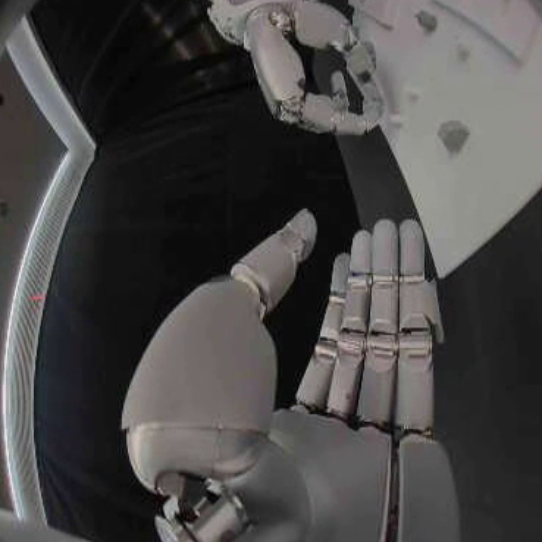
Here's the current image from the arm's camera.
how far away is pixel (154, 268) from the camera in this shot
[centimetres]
75.8

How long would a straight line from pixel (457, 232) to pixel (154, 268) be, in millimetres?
899

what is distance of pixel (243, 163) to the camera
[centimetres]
96.5

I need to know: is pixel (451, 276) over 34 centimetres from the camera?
nope

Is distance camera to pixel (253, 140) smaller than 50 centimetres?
nope

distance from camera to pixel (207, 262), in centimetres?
74.3

